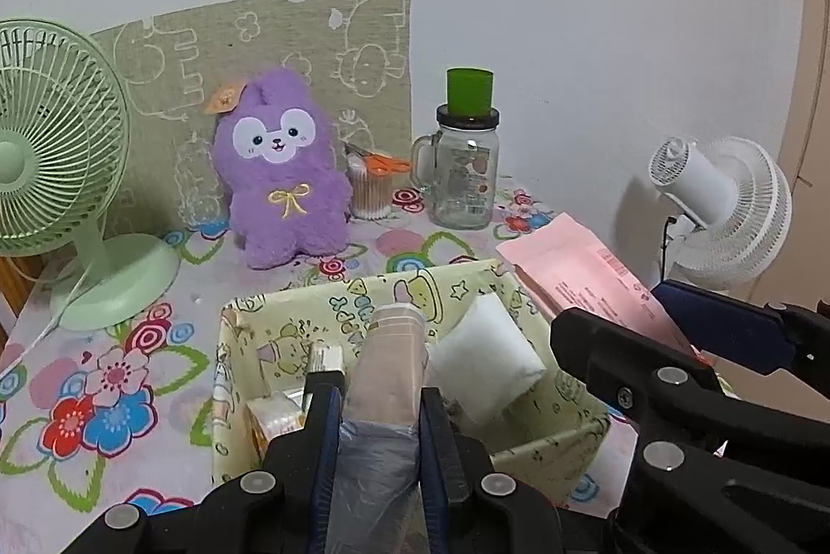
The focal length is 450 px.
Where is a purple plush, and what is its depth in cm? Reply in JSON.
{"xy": [271, 147], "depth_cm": 44.4}
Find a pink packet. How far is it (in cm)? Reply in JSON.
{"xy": [561, 261], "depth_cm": 13.3}
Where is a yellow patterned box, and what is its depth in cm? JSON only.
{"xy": [255, 350], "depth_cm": 29.6}
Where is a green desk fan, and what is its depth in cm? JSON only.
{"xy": [22, 114], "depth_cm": 24.1}
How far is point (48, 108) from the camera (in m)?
0.25
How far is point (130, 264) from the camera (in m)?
0.46
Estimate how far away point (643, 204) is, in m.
0.78
